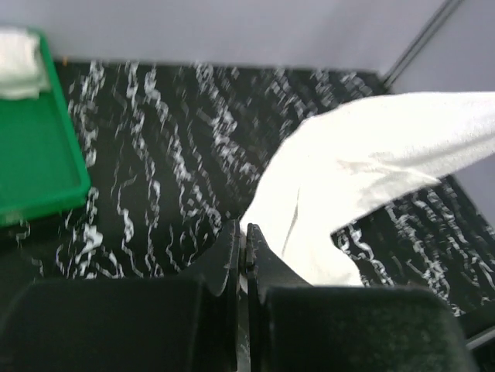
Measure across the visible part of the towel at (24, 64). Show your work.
Actual size ≈ 11.7 cm
Endpoints: (24, 29), (24, 98)
Size in pixels = 98 - 29 = 69 px
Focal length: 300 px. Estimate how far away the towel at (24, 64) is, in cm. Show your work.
Distance from the camera = focal length × actual size / size in pixels = 300 × 11.7 / 69 = 50.9 cm
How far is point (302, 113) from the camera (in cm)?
75.0
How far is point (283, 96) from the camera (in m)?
0.764
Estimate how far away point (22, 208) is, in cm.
39.5
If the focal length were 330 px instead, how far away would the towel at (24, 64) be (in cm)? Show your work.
Distance from the camera = focal length × actual size / size in pixels = 330 × 11.7 / 69 = 56.0 cm
